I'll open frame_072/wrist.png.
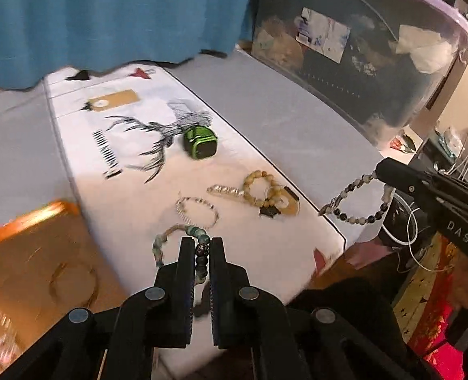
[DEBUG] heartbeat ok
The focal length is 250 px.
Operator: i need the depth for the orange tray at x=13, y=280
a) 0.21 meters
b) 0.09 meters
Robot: a
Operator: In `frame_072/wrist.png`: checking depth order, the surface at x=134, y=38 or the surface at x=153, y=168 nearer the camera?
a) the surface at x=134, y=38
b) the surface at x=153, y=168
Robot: b
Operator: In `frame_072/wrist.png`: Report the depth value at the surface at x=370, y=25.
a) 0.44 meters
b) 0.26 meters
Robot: a
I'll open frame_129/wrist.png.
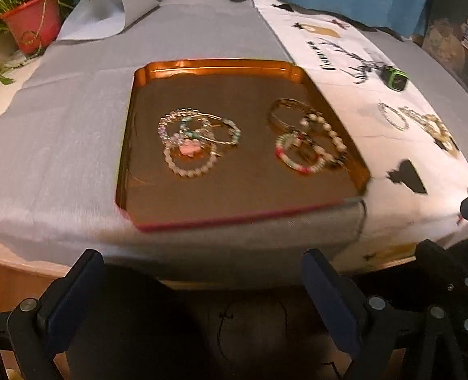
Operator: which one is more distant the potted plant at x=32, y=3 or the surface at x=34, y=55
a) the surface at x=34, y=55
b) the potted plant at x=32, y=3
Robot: a
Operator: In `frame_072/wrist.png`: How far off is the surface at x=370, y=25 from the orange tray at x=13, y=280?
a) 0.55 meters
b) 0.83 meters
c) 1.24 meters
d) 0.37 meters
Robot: b
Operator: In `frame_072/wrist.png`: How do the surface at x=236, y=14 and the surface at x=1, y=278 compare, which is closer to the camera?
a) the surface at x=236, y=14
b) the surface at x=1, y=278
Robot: b
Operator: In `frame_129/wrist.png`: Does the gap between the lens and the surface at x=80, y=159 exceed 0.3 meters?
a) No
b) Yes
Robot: a
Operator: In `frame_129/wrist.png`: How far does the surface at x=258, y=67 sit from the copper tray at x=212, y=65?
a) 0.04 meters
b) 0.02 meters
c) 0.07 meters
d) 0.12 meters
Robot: c
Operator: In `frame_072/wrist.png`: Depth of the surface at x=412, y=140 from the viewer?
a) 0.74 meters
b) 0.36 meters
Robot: a
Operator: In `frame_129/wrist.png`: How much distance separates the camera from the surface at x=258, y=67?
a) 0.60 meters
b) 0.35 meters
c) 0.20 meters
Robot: b
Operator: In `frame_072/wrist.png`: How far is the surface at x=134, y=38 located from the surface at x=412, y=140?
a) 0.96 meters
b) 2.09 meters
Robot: a
